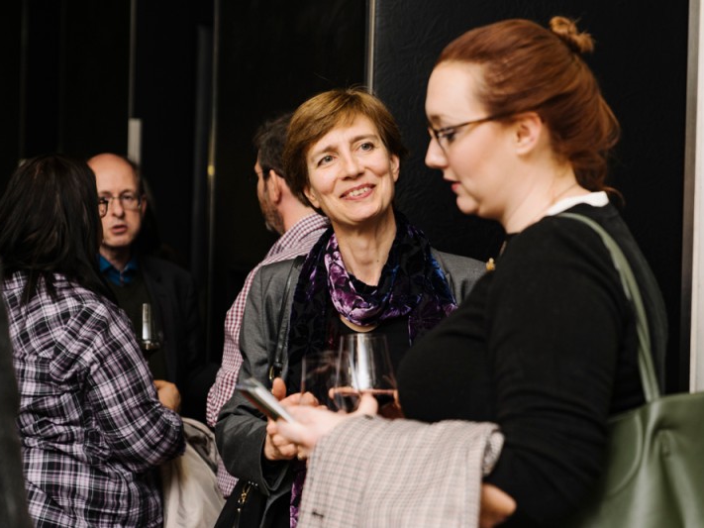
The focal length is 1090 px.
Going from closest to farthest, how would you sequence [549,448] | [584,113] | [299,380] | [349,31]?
[549,448]
[584,113]
[299,380]
[349,31]

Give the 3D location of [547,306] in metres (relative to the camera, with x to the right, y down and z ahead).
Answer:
(0.27, 0.06, 1.52)

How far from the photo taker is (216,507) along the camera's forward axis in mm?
3286

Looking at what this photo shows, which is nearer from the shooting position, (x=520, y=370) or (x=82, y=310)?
(x=520, y=370)

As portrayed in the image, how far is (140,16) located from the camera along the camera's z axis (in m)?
6.93

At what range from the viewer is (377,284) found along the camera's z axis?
8.77 ft

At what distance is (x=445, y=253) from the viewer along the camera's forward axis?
295cm

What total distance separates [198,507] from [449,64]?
6.07ft

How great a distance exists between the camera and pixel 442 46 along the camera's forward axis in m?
3.15

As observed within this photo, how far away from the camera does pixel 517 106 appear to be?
66.7 inches

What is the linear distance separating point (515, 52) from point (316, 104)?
1088mm

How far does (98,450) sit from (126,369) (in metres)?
0.23

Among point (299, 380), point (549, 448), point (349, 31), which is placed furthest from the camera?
point (349, 31)

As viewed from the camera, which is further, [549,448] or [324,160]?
[324,160]

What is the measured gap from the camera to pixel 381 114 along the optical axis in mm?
2767

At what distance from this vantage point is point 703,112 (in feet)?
9.28

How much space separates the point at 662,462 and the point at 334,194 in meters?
1.31

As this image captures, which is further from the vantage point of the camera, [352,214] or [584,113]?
[352,214]

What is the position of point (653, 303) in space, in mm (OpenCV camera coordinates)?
(448, 59, 1619)

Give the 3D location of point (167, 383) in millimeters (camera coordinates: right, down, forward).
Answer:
(-616, 401, 3641)

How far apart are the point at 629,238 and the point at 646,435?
11.9 inches

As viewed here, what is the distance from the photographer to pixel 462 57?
5.70 ft

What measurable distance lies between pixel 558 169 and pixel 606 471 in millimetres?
483
